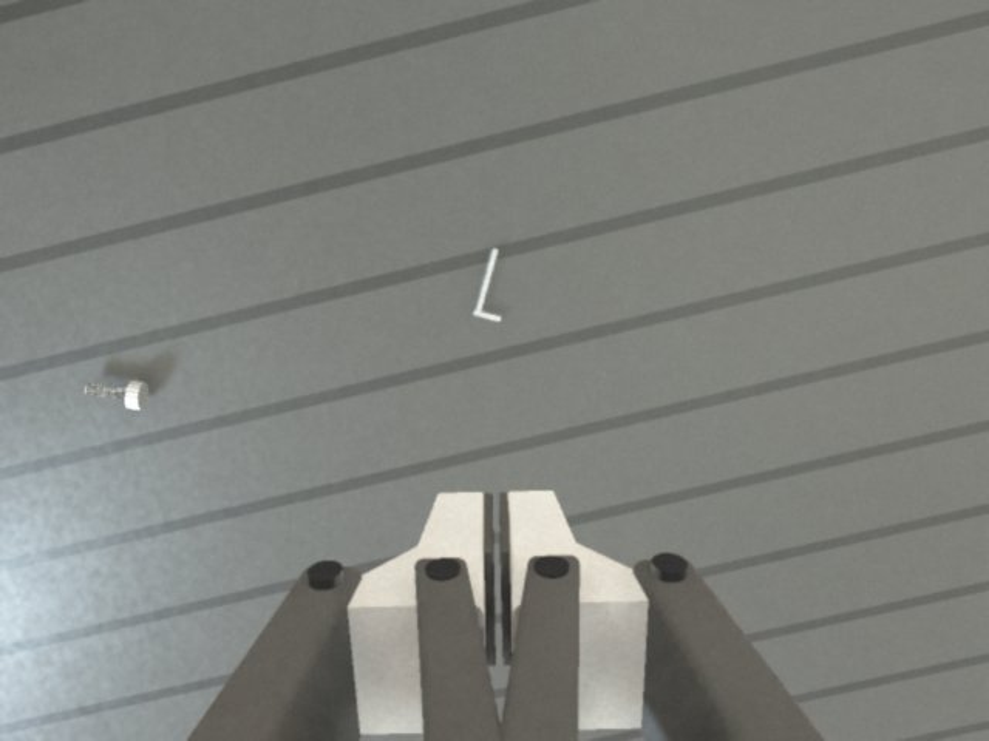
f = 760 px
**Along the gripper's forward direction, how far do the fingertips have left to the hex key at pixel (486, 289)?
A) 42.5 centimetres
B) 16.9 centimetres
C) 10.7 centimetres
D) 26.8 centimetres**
D

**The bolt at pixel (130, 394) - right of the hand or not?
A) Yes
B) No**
B

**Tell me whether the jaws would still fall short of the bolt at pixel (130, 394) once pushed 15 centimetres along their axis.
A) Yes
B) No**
A

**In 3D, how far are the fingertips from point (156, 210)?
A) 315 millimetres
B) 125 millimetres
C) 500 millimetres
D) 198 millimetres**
A

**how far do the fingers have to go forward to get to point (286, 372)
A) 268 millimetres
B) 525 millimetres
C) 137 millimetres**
A

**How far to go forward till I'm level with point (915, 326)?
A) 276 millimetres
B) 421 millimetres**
A

